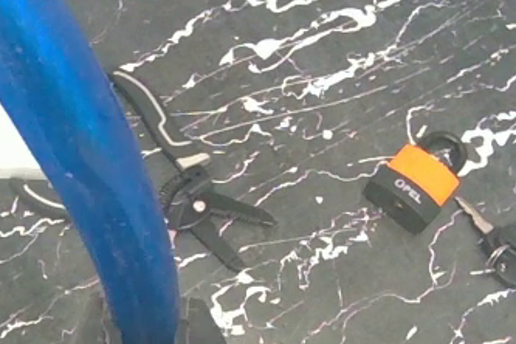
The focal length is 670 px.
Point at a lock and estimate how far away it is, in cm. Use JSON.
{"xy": [411, 186], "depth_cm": 42.3}
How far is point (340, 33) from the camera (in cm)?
49.0
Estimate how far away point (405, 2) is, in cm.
49.7
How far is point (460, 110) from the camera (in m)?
0.466
